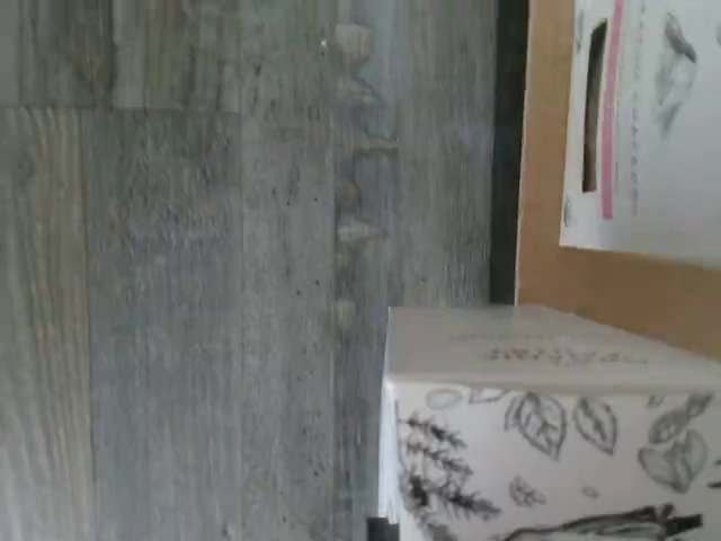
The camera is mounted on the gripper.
Give me the depth of the point at 493,102. Report lengths in cm. Digits only.
Answer:
40.2
What's the z-distance of the point at 394,218 from the camera? Report lengths in cm. Digits only.
Answer:
40.6
closer to camera: the point at 453,108 or the point at 527,149?
Answer:
point at 527,149
Report the depth value at the point at 251,43. Report lengths in cm. Digits only.
Answer:
38.9
What's the depth to the point at 138,451? Report lengths in cm. Digits only.
Answer:
40.8
